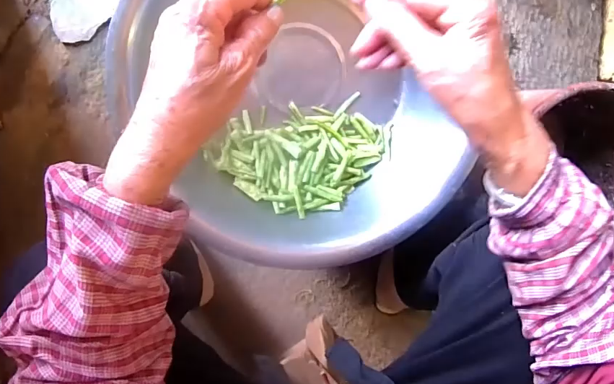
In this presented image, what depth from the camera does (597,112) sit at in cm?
59.7

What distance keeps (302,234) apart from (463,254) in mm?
178

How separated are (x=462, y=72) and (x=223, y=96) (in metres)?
0.139

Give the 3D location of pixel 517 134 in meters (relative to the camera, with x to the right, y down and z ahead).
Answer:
(0.130, -0.034, 0.252)

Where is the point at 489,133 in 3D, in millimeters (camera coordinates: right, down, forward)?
(111, -34, 253)

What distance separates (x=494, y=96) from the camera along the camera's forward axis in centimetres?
24.4

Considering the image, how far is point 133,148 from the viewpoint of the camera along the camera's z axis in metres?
0.226

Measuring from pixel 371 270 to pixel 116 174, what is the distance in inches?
22.55

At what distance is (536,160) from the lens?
25.6 centimetres

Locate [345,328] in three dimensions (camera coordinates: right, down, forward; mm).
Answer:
(70, 246, 774)

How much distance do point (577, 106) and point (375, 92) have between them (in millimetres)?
379

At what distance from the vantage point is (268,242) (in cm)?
48.9

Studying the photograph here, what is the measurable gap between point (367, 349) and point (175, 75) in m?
0.685

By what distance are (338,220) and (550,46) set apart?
0.577m

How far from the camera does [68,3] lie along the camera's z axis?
709 millimetres

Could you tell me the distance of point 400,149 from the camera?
0.563 meters

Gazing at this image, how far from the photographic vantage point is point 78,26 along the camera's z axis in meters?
0.706

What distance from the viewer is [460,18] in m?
0.243
